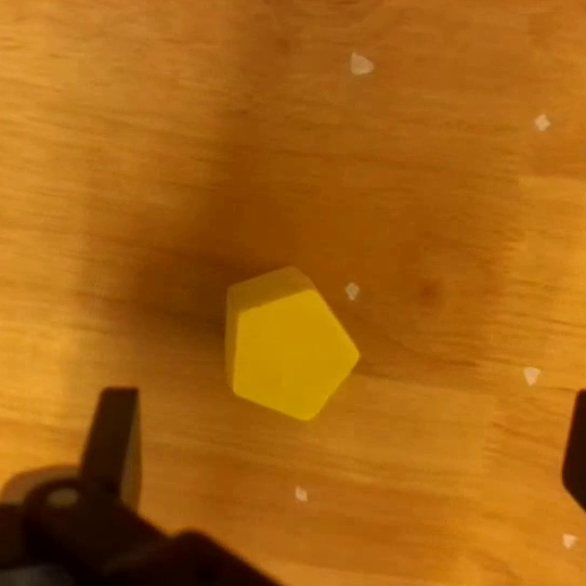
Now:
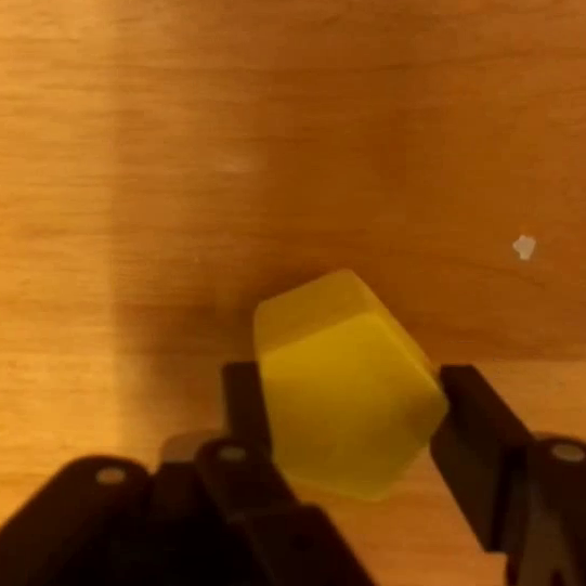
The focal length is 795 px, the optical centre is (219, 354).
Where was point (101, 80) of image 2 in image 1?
[74, 122]
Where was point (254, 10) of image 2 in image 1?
[190, 96]
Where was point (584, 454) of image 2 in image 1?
on the gripper
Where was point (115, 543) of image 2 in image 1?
on the gripper
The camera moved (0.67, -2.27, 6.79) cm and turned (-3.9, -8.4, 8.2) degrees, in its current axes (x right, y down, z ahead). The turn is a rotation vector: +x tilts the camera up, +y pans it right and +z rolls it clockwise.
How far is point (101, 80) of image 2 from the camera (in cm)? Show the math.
In image 1: (74, 122)
Lens distortion: small
Without the rotation = (74, 122) rotated by (3.9, 8.4, -8.2) degrees = (155, 82)
Shift in x = 155 − 101 = 54 px
Pixels from centre = 155 − 219 = -64 px
Depth = (focal length × move right − pixels from centre × move ahead) / shift = (795 × 0.67 − (-64) × 6.79) / 54 = (532.65 − (-434.56)) / 54 = 967.21 / 54 = 17.9 cm
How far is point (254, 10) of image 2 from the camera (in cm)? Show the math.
In image 1: (190, 96)
Lens distortion: small
Without the rotation = (190, 96) rotated by (3.9, 8.4, -8.2) degrees = (266, 33)
Shift in y = 33 − 10 = 23 px
Pixels from centre = 33 − 354 = -321 px
Depth = (focal length × move down − pixels from centre × move ahead) / shift = (795 × (-2.27) − (-321) × 6.79) / 23 = (-1804.65 − (-2179.59)) / 23 = 374.94 / 23 = 16.3 cm
